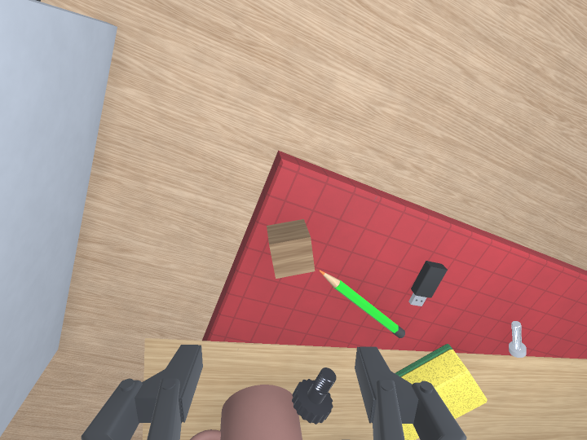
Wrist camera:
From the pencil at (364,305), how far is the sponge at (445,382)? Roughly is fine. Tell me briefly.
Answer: The distance is about 11 centimeters.
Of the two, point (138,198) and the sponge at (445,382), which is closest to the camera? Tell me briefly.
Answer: the sponge at (445,382)
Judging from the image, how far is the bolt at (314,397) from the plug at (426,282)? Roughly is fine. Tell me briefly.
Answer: Estimated: 15 centimeters.
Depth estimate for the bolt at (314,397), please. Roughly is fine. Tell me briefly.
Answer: 30 centimeters or so.
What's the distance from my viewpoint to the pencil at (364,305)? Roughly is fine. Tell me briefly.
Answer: Estimated at 28 centimeters.
